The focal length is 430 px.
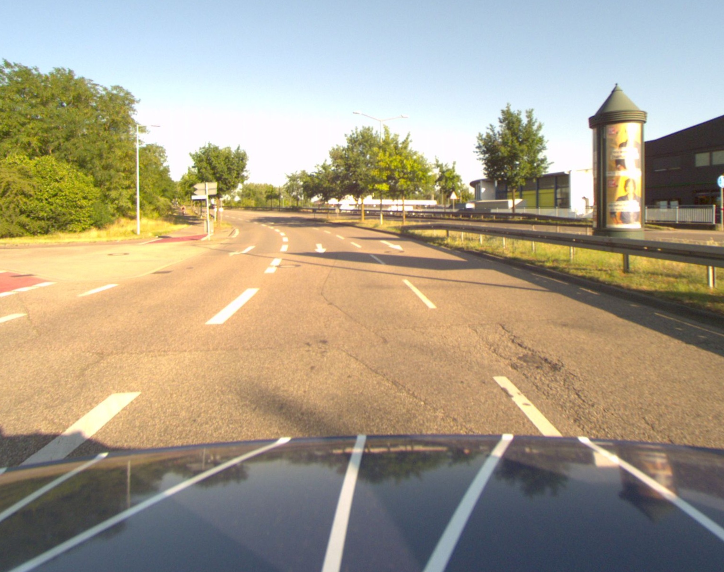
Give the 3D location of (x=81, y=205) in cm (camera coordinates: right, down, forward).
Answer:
(-2048, -590, 3097)

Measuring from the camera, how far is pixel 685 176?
32.9 meters

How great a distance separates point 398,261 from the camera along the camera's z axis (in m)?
14.3

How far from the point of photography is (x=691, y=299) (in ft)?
22.1

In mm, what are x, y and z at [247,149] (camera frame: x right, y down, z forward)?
(-10836, -12901, 39356)

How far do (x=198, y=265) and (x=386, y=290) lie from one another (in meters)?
7.99

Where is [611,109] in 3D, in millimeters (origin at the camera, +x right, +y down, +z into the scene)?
(8220, -5792, 13467)

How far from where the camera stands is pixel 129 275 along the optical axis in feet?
41.0

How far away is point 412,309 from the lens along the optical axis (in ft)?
24.7

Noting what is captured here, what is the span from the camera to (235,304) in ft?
28.0

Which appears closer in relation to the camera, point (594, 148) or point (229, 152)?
point (594, 148)

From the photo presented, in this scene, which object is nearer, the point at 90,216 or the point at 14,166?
the point at 14,166

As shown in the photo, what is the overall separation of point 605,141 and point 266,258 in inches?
493

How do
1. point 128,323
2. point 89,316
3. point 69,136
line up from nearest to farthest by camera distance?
point 128,323, point 89,316, point 69,136

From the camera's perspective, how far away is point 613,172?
44.8 ft

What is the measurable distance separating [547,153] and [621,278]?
1186 inches

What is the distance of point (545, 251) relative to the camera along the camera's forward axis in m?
13.4

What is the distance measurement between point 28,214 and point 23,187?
6.14 feet

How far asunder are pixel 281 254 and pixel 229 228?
25.3 meters

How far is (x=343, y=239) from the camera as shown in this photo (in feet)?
79.1

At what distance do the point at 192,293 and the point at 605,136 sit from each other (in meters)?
13.4

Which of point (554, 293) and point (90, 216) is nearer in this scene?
point (554, 293)

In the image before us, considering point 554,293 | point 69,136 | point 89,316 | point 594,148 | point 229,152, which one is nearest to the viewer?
point 89,316
